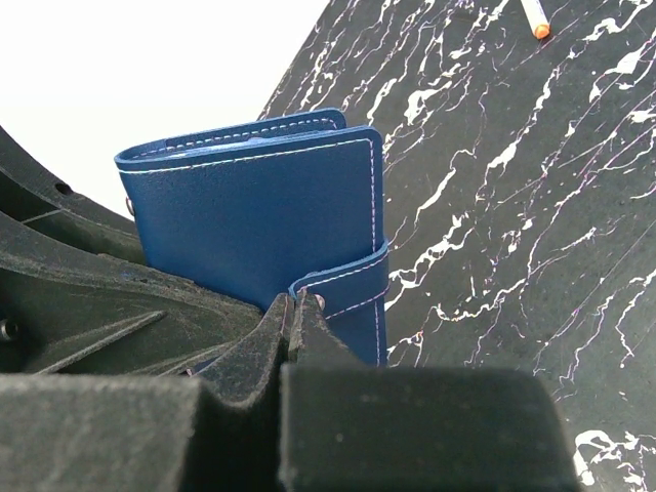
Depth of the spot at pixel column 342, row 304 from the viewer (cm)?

15.5 cm

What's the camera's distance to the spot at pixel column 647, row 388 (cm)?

28.3 cm

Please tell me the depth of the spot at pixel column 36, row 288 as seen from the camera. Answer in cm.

13.0 cm

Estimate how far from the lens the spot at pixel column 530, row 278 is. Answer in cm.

34.9 cm

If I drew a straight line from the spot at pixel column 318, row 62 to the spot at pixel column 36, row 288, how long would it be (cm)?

55.3 cm

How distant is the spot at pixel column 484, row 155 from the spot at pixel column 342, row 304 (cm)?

30.3 cm

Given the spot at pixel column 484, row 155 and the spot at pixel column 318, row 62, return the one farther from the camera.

the spot at pixel column 318, row 62

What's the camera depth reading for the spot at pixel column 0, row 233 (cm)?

12.0 cm

